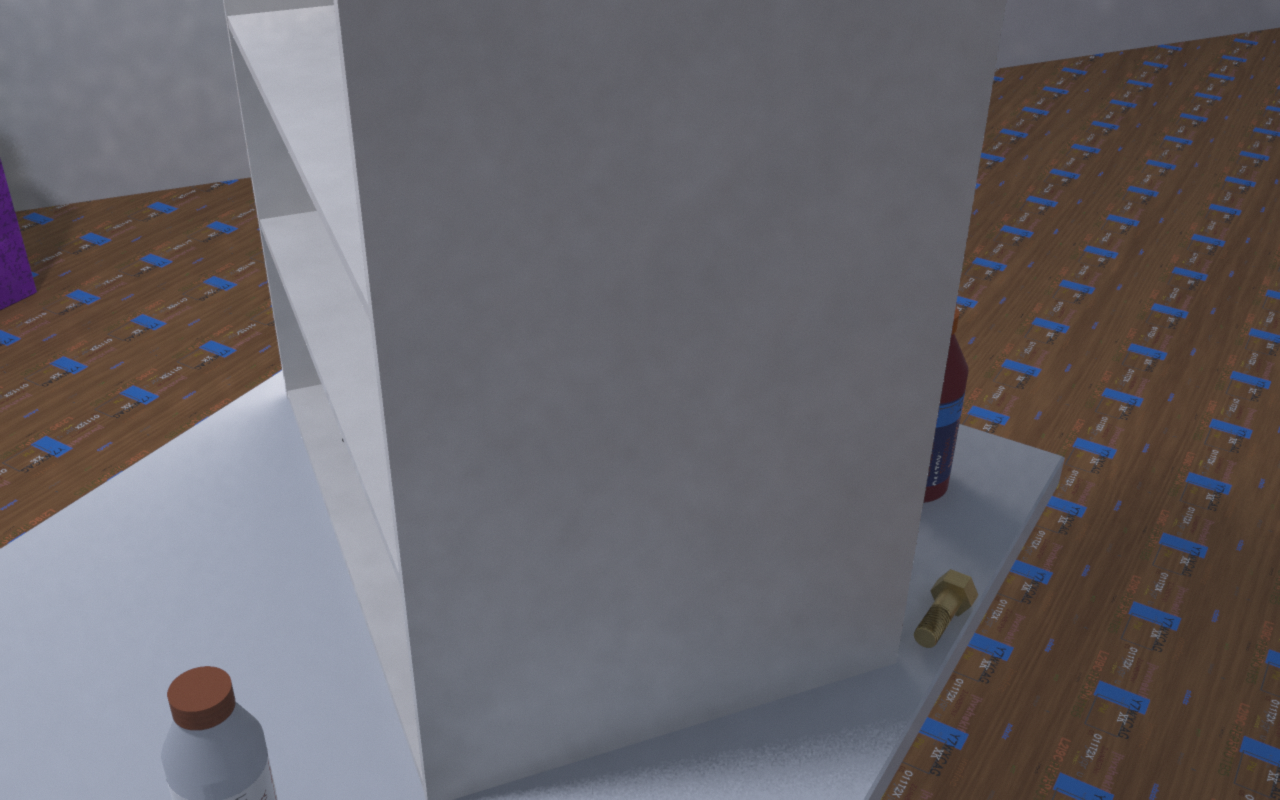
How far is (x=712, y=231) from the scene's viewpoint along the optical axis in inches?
24.10

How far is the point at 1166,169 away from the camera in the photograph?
304.6 cm

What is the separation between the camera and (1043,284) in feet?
8.437

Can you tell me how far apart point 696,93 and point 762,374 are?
0.160 m

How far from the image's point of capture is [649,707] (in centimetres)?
77.0

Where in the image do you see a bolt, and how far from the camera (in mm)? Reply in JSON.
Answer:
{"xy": [945, 605], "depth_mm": 857}

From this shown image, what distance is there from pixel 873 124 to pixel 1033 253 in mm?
2185

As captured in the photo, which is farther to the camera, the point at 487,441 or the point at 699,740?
the point at 699,740

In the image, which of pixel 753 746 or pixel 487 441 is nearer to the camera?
pixel 487 441

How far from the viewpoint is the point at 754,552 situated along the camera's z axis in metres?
0.736

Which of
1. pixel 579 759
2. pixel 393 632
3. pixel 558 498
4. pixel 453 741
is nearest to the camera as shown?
pixel 558 498

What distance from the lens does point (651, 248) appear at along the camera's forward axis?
604 mm

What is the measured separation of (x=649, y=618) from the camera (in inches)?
28.78

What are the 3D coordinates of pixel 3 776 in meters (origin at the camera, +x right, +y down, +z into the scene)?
(-0.364, 0.215, 0.756)

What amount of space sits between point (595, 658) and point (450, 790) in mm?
112

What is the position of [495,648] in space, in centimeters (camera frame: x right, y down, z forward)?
(-7.6, 13.1, 69.7)

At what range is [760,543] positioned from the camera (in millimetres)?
734

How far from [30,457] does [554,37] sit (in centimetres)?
179.0
